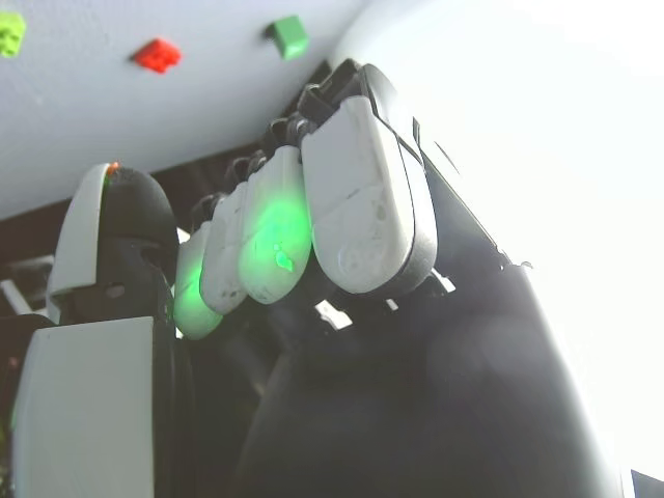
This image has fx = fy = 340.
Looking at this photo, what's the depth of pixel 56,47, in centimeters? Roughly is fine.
30 centimeters
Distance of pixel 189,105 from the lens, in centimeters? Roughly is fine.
56 centimeters
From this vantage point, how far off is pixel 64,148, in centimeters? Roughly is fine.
50 centimeters
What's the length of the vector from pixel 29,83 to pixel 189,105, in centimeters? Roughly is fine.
25 centimeters
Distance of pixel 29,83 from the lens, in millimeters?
333 millimeters
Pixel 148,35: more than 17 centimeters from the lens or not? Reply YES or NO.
YES
